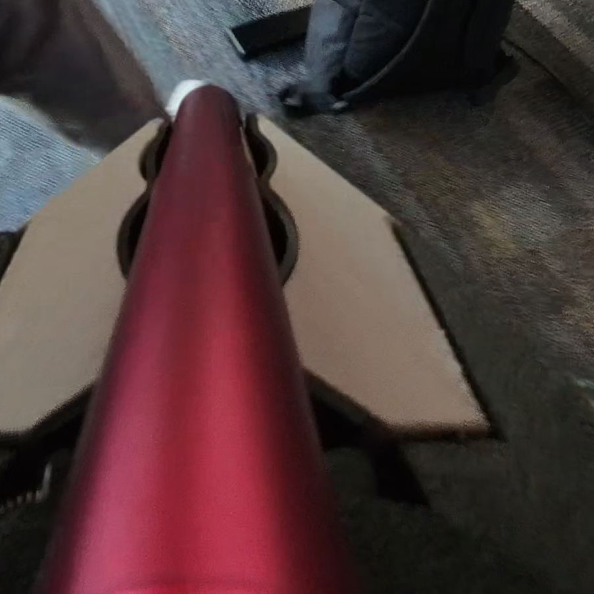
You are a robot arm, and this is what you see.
(1) Range to the surface at 47,231?
A. 8.7cm
B. 1.6cm
C. 5.0cm
D. 2.8cm
Solution: A
(2) Judging by depth only, is the surface at 82,247 nearer to the viewer than the surface at 423,565?
A. No
B. Yes
Solution: A
(3) The surface at 82,247 to the surface at 105,192, how far?
A. 2.9cm
B. 1.6cm
Solution: B
